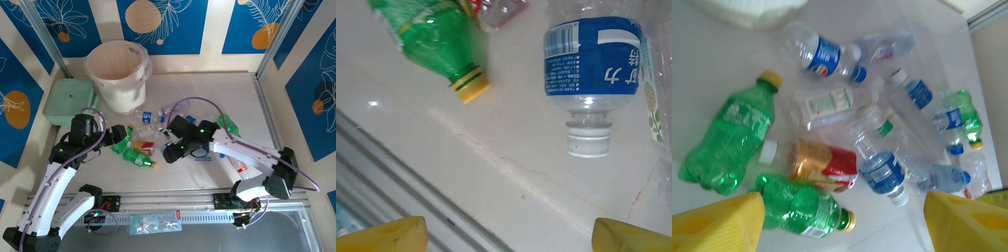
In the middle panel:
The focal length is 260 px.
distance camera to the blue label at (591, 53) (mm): 155
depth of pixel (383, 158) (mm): 285
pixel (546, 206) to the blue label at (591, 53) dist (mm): 146
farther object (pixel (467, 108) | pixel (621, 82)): pixel (467, 108)
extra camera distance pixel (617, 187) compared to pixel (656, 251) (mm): 152
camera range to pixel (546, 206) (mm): 240
